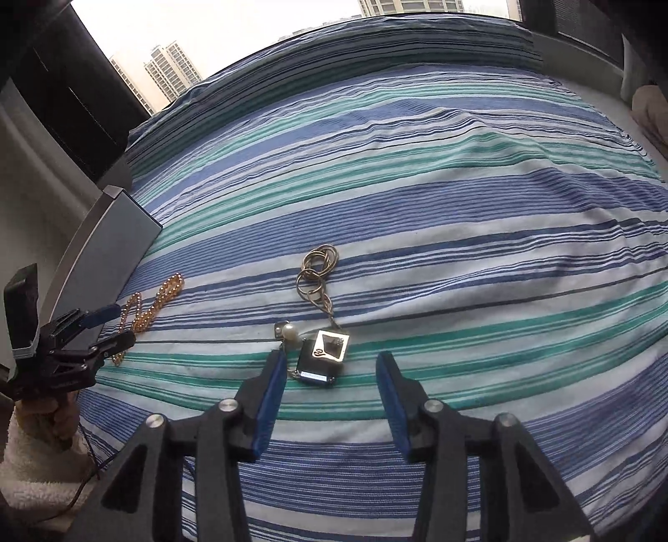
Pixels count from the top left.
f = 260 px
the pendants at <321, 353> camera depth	16.0 cm
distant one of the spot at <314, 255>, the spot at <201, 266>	The spot at <201, 266>
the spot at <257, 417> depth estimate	7.4 cm
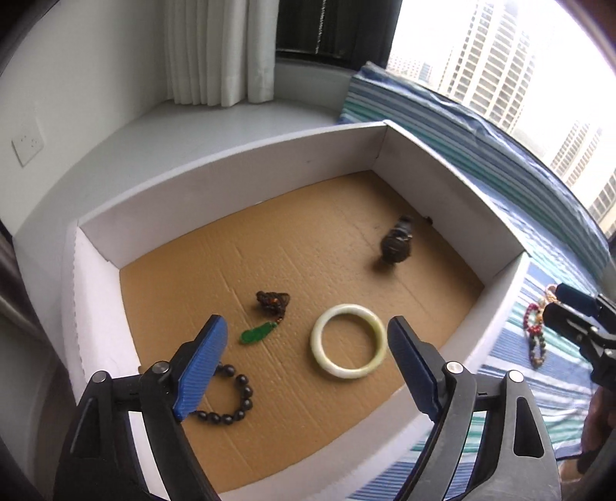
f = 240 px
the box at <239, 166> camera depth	25.6 cm
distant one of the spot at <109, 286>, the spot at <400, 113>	The spot at <400, 113>
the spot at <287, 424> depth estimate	17.7 cm
